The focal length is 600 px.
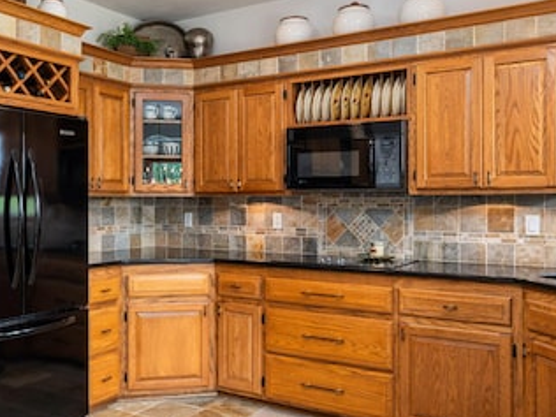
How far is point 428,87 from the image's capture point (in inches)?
139

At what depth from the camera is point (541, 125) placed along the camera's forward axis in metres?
3.27

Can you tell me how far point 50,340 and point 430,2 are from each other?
2.89 m

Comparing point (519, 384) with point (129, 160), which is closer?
point (519, 384)

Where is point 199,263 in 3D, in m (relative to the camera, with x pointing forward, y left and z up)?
(3.90, 0.52, -0.36)

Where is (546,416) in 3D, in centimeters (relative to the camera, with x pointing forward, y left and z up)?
(295, -124, -97)

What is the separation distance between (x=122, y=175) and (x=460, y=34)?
2304 mm

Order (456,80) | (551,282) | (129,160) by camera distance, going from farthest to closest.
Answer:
(129,160) → (456,80) → (551,282)

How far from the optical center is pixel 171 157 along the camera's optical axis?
14.0 feet

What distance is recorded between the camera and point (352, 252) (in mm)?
4106

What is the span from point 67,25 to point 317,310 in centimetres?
220

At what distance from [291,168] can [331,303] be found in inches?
36.6

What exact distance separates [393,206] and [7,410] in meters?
2.57

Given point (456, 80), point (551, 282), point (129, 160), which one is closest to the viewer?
point (551, 282)

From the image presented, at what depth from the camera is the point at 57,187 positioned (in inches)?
124

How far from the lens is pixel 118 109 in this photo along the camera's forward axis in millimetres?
4047

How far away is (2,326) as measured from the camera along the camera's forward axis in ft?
9.41

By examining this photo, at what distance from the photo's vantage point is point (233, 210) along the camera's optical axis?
456 cm

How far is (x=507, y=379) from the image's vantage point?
10.3ft

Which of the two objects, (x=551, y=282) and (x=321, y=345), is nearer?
(x=551, y=282)

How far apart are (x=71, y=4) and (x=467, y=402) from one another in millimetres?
3553

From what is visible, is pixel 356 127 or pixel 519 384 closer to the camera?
pixel 519 384

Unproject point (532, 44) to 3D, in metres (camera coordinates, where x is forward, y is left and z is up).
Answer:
(3.30, -1.33, 0.87)
